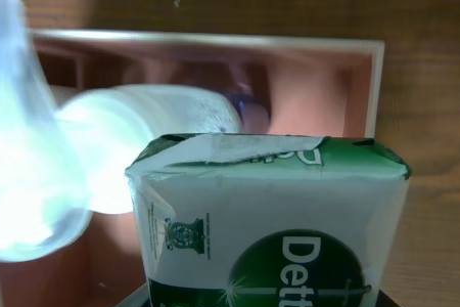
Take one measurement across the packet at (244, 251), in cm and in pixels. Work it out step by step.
True span ~ 4.8 cm
Edge pixels: (142, 251), (388, 251)
Apparent span = 388 - 142 = 246 px
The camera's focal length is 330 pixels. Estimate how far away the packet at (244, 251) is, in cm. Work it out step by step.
Depth = focal length * true span / apparent span = 330 * 4.8 / 246 = 6.4 cm
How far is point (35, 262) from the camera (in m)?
0.21
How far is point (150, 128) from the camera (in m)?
0.11
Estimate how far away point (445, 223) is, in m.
0.22
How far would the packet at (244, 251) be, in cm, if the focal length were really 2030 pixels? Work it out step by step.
Depth = focal length * true span / apparent span = 2030 * 4.8 / 246 = 39.6 cm
